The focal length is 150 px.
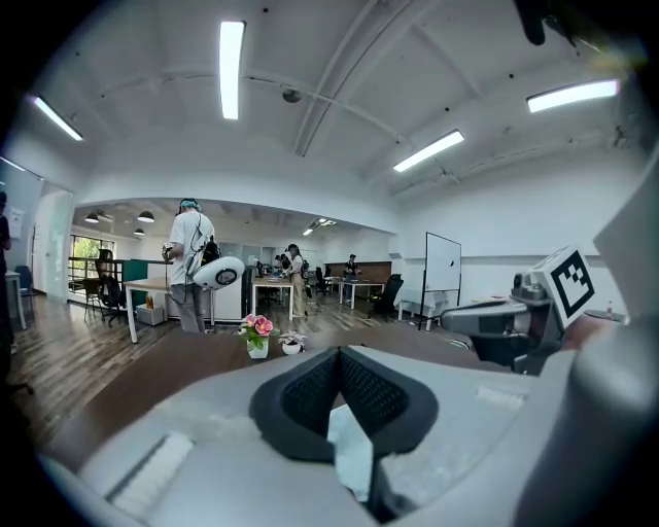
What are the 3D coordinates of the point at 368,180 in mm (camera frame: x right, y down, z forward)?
(772, -2018, 3229)

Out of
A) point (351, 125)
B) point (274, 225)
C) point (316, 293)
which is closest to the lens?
point (351, 125)

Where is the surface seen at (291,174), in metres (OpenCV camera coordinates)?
(-0.798, -1.784, 2.615)

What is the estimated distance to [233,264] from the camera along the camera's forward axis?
1.123 m

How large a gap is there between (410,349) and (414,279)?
121.32 inches

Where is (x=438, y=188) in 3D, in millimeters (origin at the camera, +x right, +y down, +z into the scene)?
(2235, -1727, 2769)

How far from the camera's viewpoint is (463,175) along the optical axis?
209.8cm

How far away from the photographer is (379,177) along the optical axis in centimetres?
303.4

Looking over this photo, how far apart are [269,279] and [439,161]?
12.957ft

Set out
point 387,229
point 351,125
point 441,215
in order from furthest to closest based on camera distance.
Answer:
point 387,229, point 441,215, point 351,125

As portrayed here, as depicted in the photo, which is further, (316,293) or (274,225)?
(316,293)

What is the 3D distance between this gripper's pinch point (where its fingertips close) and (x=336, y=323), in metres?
2.903

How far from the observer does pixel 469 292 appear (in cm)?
220.9

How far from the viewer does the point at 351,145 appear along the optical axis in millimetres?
2461

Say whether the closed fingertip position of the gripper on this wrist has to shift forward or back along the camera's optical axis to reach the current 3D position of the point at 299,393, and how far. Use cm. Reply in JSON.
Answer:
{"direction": "back", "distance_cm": 4.8}

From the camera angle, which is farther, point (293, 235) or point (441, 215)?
point (293, 235)

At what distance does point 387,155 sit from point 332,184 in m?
1.262

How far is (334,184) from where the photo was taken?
2.969 metres

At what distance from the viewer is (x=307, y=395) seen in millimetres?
68

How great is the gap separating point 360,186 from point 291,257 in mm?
2194

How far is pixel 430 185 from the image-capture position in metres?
2.785

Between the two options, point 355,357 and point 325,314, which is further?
point 325,314

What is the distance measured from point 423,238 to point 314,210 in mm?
2372

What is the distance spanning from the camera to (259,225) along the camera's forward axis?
451.8 cm

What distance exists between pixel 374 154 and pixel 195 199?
336.7 centimetres

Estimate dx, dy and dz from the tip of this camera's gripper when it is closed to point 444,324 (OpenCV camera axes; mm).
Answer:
(126, 15, 51)

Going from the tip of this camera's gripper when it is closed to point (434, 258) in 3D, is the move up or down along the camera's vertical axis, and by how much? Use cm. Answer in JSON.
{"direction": "up", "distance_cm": 20.1}
